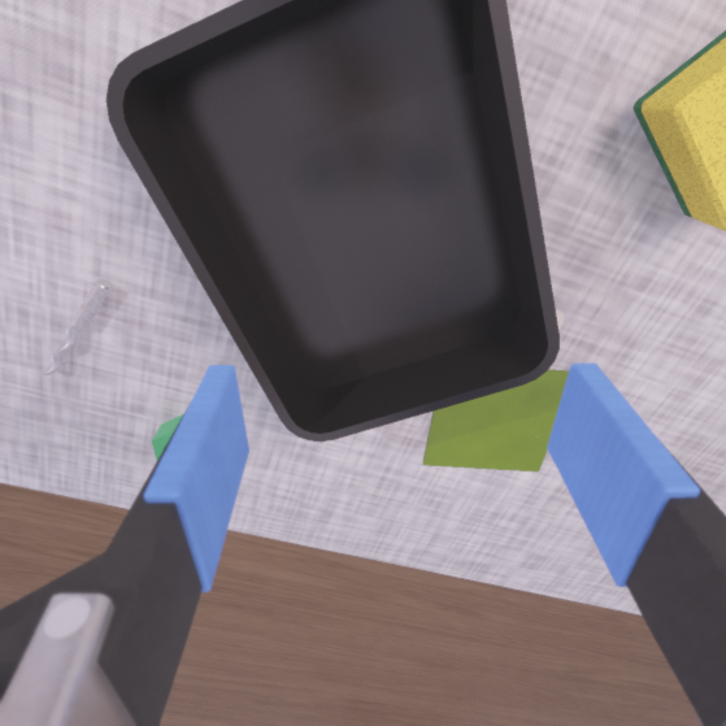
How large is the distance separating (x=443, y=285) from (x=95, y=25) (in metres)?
0.195

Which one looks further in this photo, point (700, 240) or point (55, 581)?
point (700, 240)

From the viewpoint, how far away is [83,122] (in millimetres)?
212

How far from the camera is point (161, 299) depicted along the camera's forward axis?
258mm

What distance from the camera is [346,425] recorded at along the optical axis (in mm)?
250

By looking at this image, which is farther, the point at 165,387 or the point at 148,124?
the point at 165,387

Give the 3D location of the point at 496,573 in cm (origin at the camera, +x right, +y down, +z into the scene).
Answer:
(11.4, 17.9, 39.2)

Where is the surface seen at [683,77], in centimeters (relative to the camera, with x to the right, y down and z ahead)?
(13.5, -12.0, 19.3)

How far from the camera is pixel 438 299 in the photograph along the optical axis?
0.257m

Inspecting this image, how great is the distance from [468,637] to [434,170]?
5.807 ft

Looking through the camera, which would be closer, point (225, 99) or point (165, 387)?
point (225, 99)

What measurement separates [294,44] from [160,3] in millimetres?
56

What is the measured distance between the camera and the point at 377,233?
237 millimetres

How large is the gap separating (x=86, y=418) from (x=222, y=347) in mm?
111

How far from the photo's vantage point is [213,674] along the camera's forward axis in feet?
5.656

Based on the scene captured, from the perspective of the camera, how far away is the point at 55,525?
1.286 meters

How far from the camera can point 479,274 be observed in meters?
0.249
